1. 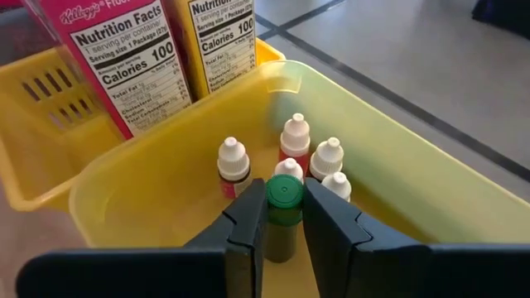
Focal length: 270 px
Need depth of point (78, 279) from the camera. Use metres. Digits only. 0.035
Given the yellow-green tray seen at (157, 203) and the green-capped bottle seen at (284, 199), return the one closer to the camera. green-capped bottle
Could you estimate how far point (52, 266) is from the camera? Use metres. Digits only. 0.034
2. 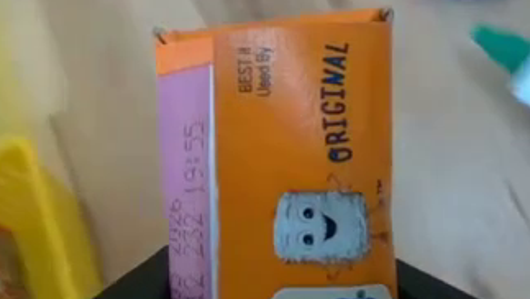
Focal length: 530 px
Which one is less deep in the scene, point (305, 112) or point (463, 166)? point (305, 112)
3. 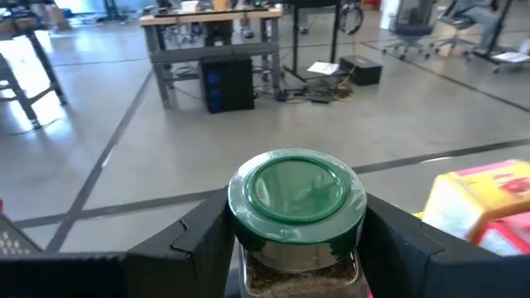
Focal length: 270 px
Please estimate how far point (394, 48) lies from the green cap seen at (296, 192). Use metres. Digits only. 4.927
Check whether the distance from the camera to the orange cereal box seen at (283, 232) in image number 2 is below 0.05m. No.
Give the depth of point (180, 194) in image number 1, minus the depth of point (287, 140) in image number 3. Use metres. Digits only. -1.991
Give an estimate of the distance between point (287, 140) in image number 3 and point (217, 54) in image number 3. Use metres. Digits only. 1.028
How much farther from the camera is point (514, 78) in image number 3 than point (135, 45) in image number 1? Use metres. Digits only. 2.892
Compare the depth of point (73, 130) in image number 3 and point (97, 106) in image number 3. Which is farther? point (97, 106) in image number 3
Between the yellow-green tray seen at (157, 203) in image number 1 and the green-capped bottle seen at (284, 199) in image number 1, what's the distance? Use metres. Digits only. 0.080
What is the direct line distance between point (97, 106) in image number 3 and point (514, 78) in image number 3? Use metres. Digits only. 4.609
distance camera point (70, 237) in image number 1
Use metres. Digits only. 0.156
